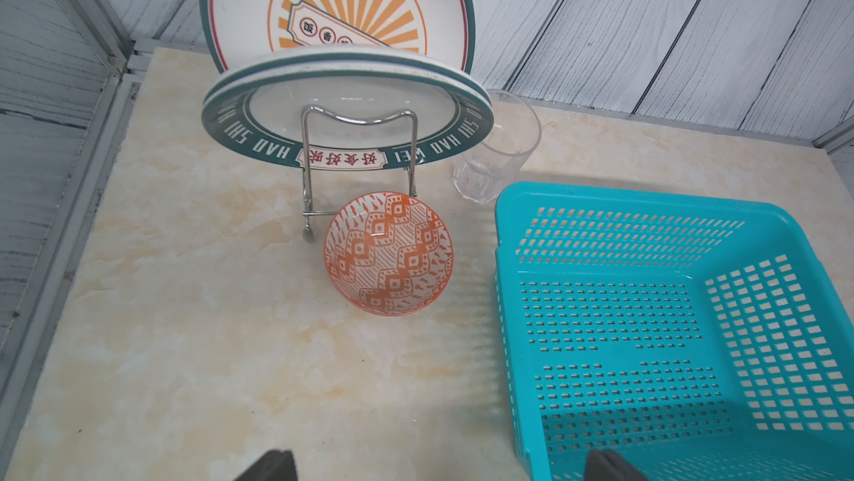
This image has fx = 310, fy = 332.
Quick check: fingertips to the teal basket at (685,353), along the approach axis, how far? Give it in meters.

0.232

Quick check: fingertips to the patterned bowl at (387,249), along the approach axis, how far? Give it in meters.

0.246

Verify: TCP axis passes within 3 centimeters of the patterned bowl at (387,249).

no

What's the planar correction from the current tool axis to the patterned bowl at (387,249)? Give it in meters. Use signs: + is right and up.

(-0.046, -0.036)

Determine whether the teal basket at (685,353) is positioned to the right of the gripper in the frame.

yes

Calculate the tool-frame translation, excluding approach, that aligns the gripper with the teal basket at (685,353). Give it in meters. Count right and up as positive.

(0.298, -0.152)

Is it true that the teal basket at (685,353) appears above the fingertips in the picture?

yes

